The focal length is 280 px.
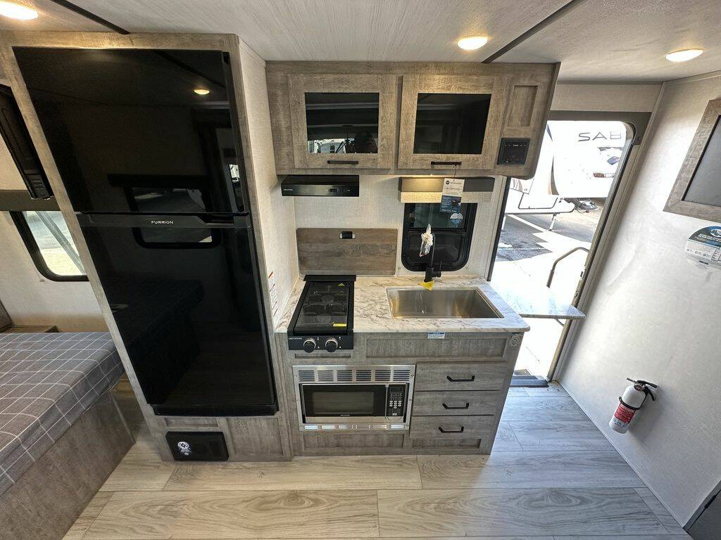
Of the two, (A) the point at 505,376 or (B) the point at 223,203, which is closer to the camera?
(B) the point at 223,203

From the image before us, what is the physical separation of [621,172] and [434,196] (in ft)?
4.49

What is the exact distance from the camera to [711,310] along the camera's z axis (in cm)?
148

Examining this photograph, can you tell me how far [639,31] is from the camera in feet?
3.36

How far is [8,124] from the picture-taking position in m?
1.22

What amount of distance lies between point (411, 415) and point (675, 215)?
199 centimetres

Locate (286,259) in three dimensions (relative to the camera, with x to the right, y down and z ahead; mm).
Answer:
(-488, -68, 1856)

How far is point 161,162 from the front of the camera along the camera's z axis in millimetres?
1149

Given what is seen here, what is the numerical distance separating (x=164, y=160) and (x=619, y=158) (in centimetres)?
274

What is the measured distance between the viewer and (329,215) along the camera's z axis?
2.08m

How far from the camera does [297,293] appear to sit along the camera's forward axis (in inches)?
78.3

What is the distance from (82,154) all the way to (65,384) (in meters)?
1.28

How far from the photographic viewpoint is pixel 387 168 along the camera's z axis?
159cm

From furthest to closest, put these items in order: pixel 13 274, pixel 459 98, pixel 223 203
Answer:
pixel 13 274 → pixel 459 98 → pixel 223 203

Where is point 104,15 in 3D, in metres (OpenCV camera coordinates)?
(-0.86, -0.85, 0.94)

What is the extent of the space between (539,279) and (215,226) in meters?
3.89

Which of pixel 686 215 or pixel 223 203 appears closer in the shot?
pixel 223 203

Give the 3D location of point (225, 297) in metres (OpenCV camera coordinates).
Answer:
(-0.67, 0.14, 1.40)

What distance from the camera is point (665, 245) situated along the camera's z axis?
5.60 ft

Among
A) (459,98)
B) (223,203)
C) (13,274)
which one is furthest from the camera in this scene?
(13,274)

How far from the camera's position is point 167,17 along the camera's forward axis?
942mm

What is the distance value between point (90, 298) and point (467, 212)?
312 cm

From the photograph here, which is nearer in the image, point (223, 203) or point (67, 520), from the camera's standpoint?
point (223, 203)
